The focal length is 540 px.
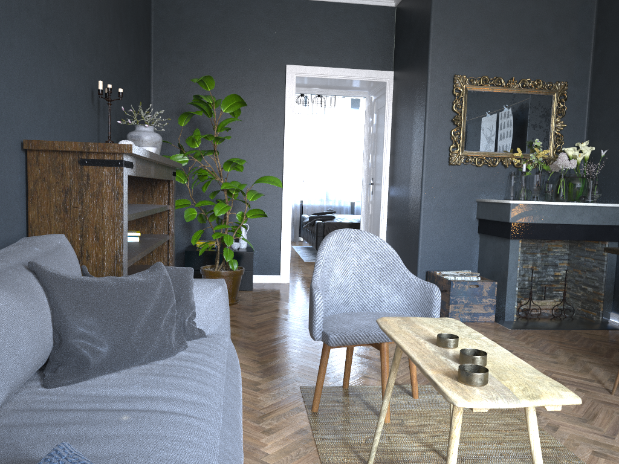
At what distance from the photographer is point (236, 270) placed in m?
4.49

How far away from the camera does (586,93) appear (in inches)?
188

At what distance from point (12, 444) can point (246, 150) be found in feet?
15.2

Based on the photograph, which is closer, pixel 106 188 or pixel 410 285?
pixel 106 188

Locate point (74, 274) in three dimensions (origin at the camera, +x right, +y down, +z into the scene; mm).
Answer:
(-818, 119, 1866)

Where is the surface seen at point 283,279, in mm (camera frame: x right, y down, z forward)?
(-275, 416, 5728)

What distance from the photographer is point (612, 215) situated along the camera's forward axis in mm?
4274

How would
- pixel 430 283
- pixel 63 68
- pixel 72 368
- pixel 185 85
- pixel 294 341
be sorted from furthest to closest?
pixel 185 85 > pixel 294 341 > pixel 63 68 > pixel 430 283 > pixel 72 368

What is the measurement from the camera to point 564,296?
4.50m

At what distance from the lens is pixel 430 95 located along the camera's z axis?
182 inches

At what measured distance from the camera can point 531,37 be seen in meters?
4.67

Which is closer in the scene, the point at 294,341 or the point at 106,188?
the point at 106,188

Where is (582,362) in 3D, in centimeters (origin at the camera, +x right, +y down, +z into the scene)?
(168, 75, 330)

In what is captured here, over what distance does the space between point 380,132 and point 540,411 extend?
430 cm

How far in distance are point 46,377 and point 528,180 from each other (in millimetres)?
4351

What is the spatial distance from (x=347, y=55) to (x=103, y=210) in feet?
12.9

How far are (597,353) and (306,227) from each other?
5224 millimetres

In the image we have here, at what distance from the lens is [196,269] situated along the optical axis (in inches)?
202

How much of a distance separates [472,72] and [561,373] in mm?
2720

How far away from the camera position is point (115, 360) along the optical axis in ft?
5.18

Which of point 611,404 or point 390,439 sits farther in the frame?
point 611,404

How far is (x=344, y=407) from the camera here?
247 cm

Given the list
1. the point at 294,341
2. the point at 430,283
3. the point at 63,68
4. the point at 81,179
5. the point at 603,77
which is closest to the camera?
the point at 81,179
